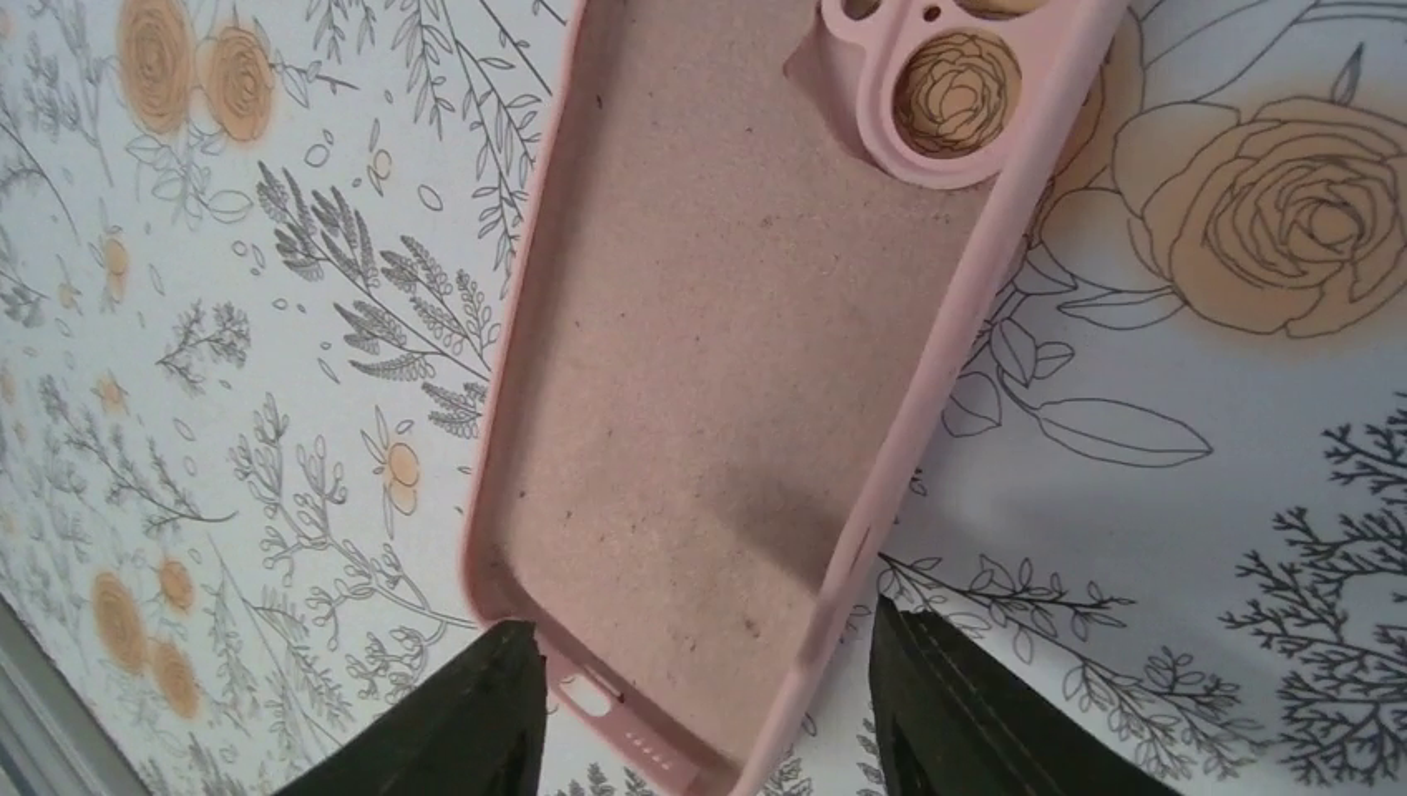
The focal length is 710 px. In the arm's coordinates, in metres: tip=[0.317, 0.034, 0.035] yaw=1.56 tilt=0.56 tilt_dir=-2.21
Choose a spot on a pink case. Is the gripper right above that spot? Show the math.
Pink case: pixel (749, 305)
Spot straight below the gripper: (795, 589)
Offset right in the picture ≈ -0.008 m
Offset up in the picture ≈ 0.047 m
Picture right, in the arm's axes = (cos(yaw), sin(yaw)) = (cos(1.56), sin(1.56)) = (0.011, 1.000)
Picture up, in the arm's axes = (-sin(yaw), cos(yaw)) = (-1.000, 0.011)
Move = offset right × picture right + offset up × picture up = -0.008 × (0.011, 1.000) + 0.047 × (-1.000, 0.011) = (-0.047, -0.007) m
Target = tip + move = (0.317, 0.034) + (-0.047, -0.007) = (0.270, 0.027) m
Distance to move = √((-0.047)² + (-0.007)²) = 0.048 m
Lined up (within 0.02 m)? 0.048 ≥ 0.02, so no
